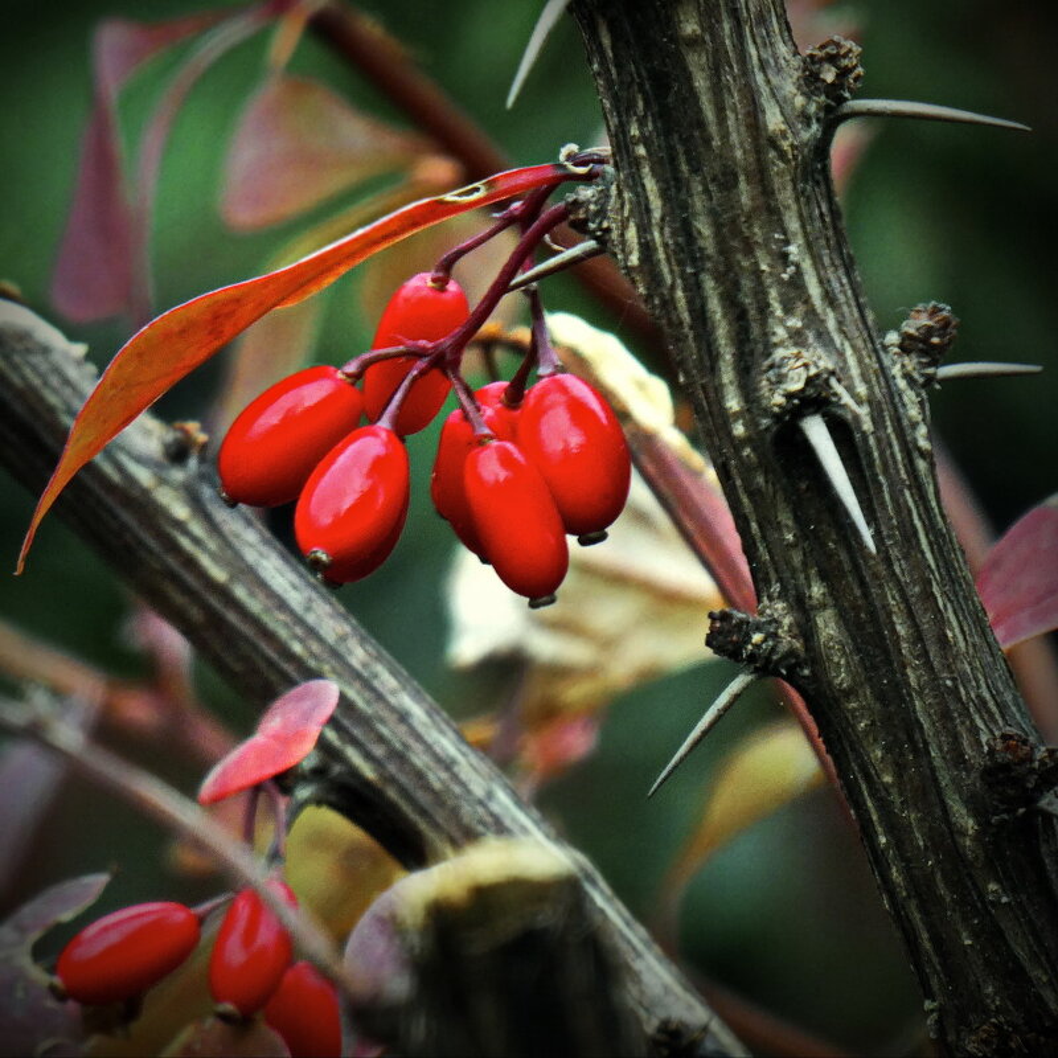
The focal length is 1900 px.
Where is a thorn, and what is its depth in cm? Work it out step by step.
Position in the image: (918, 113)
Edge pixels: (839, 107), (1029, 128)
Size in pixels = √((1029 - 839)² + (128 - 107)²) = 191 px
Actual size ≈ 1.1 cm
Distance from the camera = focal length · actual size / size in pixels = 1900 · 1.1 / 191 = 10.9 cm
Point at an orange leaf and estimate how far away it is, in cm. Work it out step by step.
Position in the image: (242, 310)
Edge pixels: (16, 568), (560, 163)
Size in pixels = √((560 - 16)² + (568 - 163)²) = 678 px
Actual size ≈ 3.9 cm
Distance from the camera = focal length · actual size / size in pixels = 1900 · 3.9 / 678 = 10.9 cm
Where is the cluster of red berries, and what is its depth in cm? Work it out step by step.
Position in the image: (475, 467)
Edge pixels: (229, 431), (630, 471)
Size in pixels = √((630 - 229)² + (471 - 431)²) = 403 px
Actual size ≈ 2.5 cm
Distance from the camera = focal length · actual size / size in pixels = 1900 · 2.5 / 403 = 11.8 cm
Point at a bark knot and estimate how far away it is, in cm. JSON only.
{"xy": [758, 640], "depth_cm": 11.0}
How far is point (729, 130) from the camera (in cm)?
10.6
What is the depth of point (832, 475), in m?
0.10
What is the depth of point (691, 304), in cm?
10.9
